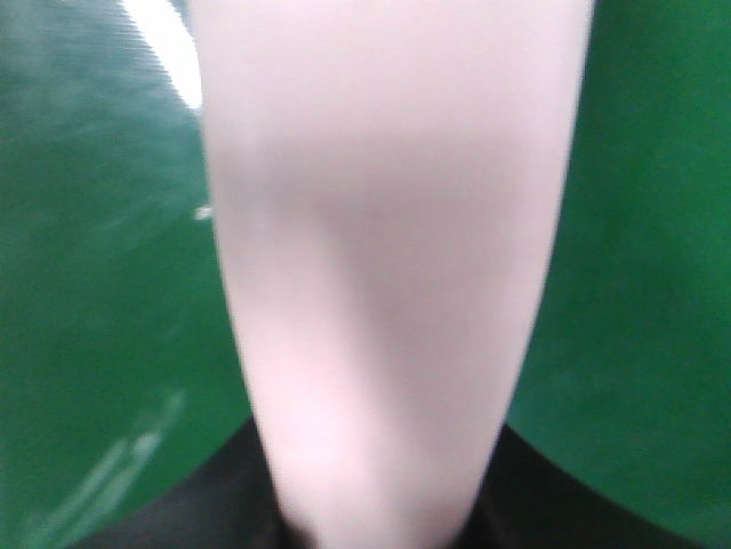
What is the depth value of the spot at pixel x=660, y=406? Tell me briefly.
About 18.7 cm.

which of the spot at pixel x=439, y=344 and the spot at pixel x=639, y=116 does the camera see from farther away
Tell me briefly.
The spot at pixel x=639, y=116 is farther.

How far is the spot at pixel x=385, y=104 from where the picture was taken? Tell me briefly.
It's 6.2 cm away.

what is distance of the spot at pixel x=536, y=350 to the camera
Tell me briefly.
Roughly 17.9 cm.

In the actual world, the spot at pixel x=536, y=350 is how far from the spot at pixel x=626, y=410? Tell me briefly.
That's roughly 3.8 cm.

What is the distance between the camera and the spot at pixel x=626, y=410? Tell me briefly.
Maybe 18.7 cm.

